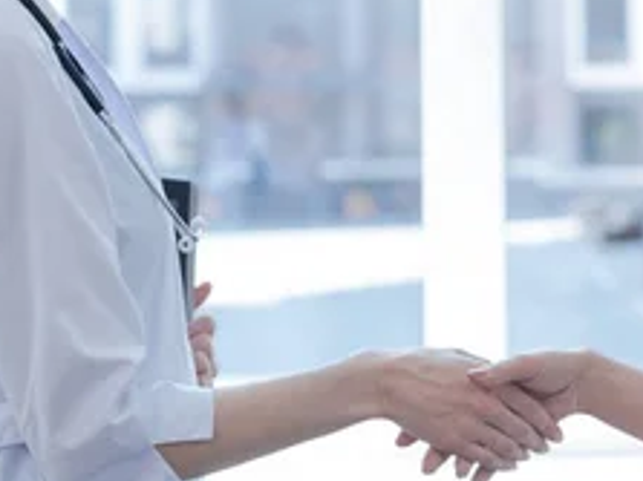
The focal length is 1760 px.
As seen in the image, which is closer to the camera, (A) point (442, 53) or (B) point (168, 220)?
(B) point (168, 220)

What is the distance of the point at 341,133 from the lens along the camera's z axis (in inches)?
120

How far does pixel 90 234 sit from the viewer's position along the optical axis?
4.53 feet

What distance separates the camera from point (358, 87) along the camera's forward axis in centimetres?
303

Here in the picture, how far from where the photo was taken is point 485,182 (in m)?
2.95

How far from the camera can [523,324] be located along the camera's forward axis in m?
3.04

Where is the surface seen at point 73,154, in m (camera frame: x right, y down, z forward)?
(-0.19, -0.07, 1.39)

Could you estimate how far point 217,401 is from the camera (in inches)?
57.9

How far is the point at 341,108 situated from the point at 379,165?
0.39 ft

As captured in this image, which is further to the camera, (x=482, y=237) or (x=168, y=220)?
(x=482, y=237)

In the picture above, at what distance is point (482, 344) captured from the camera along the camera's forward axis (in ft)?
9.72

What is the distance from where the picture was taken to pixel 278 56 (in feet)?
10.0

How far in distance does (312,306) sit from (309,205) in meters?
0.18

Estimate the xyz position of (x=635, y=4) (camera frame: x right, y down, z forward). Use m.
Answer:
(0.55, -0.41, 3.04)

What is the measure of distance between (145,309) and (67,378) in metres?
0.15

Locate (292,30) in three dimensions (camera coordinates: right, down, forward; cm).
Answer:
(-5, -37, 305)

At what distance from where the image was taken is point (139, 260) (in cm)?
149

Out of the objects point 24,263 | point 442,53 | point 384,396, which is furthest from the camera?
point 442,53

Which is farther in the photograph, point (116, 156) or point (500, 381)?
point (500, 381)

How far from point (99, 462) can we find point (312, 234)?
1.69m

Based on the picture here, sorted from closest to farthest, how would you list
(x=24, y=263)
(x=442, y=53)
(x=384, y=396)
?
1. (x=24, y=263)
2. (x=384, y=396)
3. (x=442, y=53)

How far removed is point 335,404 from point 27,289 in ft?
1.06

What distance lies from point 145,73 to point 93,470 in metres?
1.76
